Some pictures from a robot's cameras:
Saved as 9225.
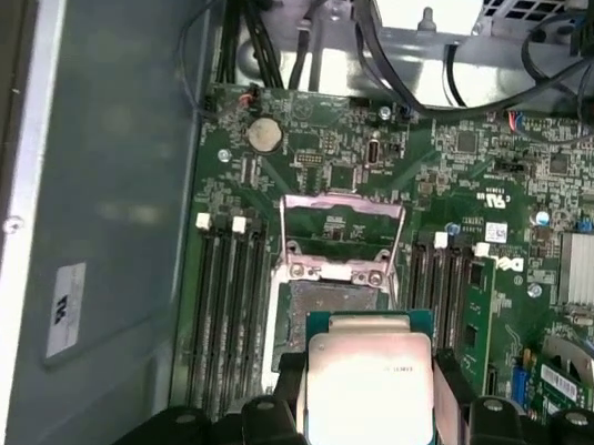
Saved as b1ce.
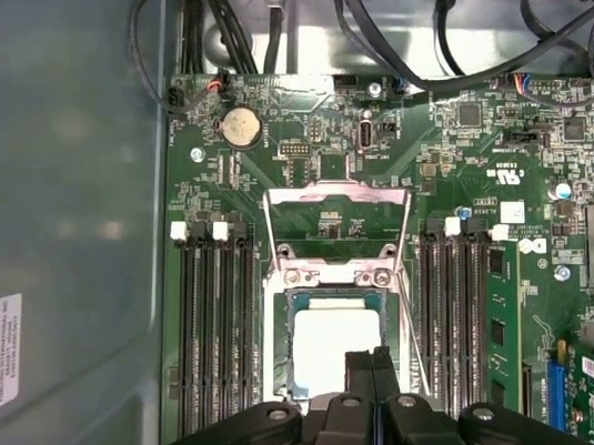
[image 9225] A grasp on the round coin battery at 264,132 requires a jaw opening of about 0.02 m.
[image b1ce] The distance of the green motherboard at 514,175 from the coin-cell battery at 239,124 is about 0.15 m.
